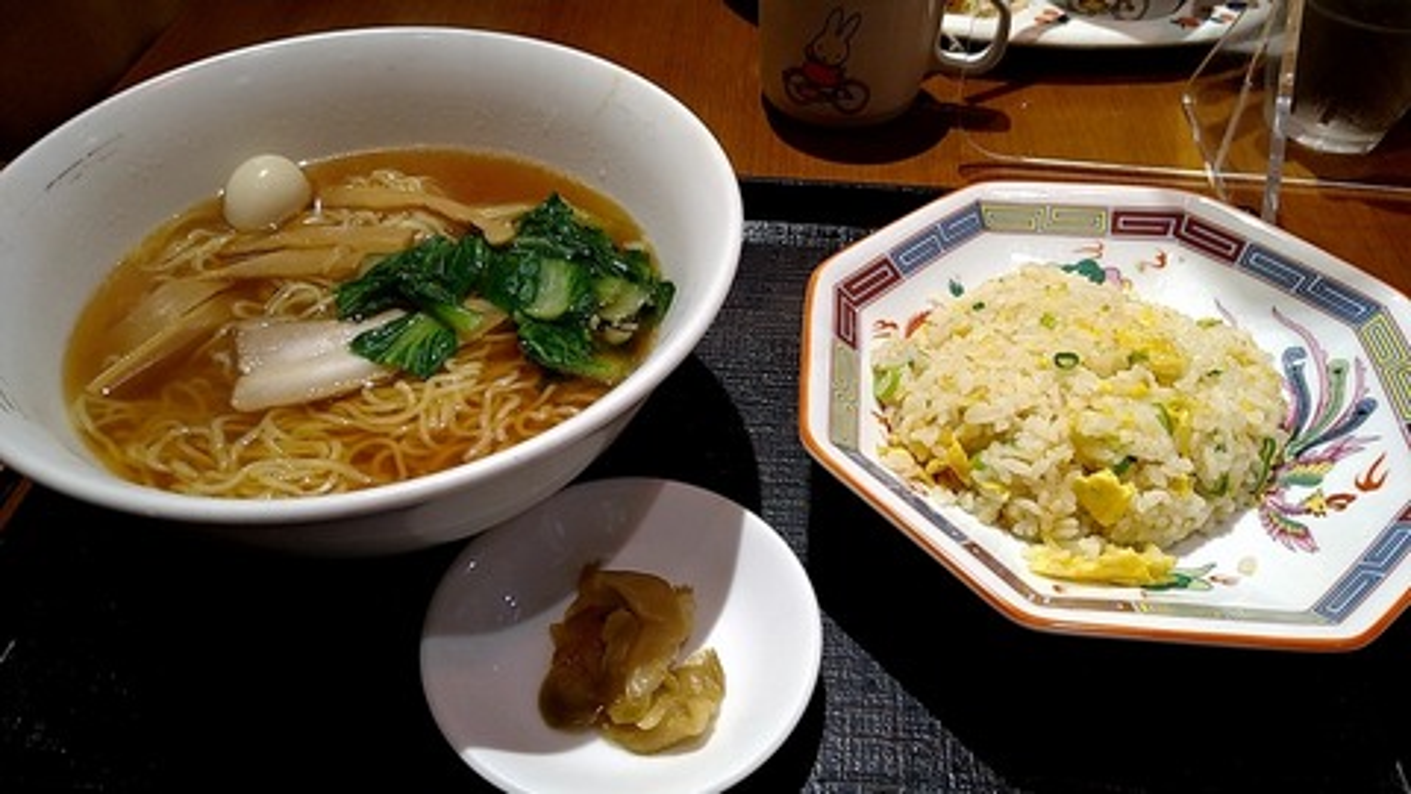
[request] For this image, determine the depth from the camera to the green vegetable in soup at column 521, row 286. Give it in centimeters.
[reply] That's 45.1 centimeters.
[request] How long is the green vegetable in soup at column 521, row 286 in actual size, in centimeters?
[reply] Roughly 9.5 centimeters at its longest.
